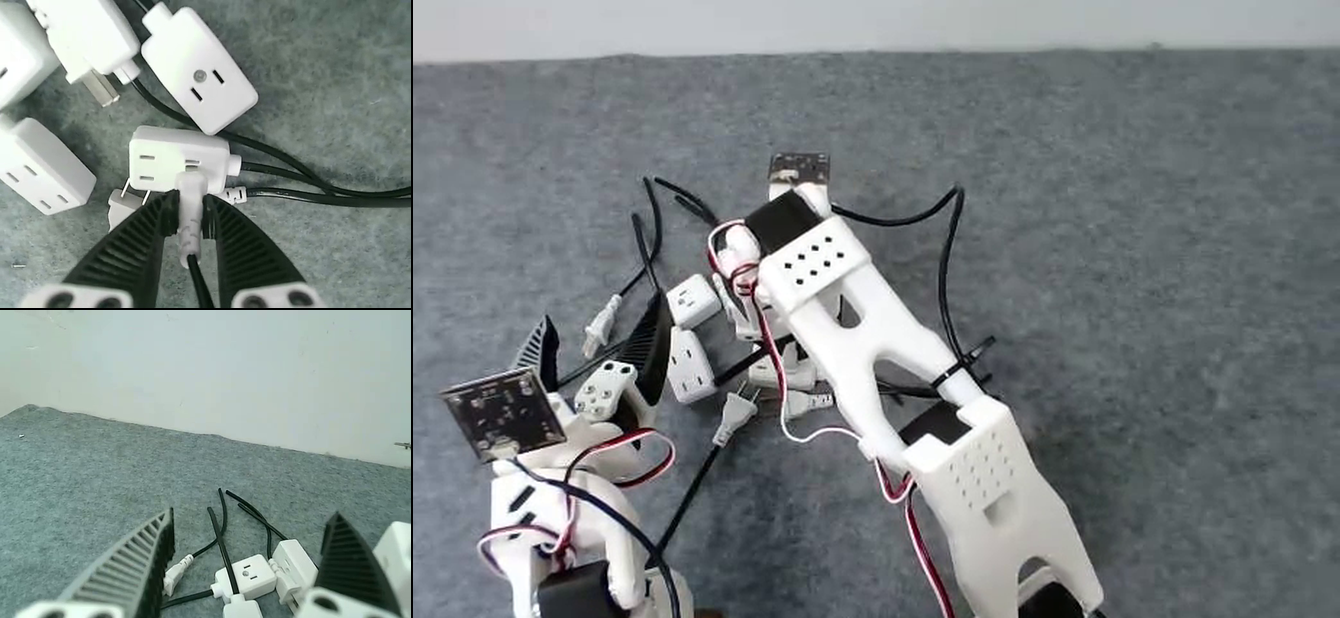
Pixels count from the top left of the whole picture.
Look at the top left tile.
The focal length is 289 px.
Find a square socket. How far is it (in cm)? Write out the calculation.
Location: (39, 163)
Endpoints: (16, 192), (59, 139)
Size in the image = sqrt((59 - 16)^2 + (192 - 139)^2) = 68 px
True size ≈ 3.7 cm
Distance = focal length * true size / size in the image = 289 * 3.7 / 68 = 15.7 cm
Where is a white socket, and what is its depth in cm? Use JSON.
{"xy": [173, 161], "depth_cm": 14.9}
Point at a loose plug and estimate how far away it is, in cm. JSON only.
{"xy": [123, 204], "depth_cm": 16.9}
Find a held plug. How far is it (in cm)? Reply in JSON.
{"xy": [192, 187], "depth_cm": 13.5}
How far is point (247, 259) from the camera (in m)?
0.092
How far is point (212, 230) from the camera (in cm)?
11.7
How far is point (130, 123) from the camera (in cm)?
15.4
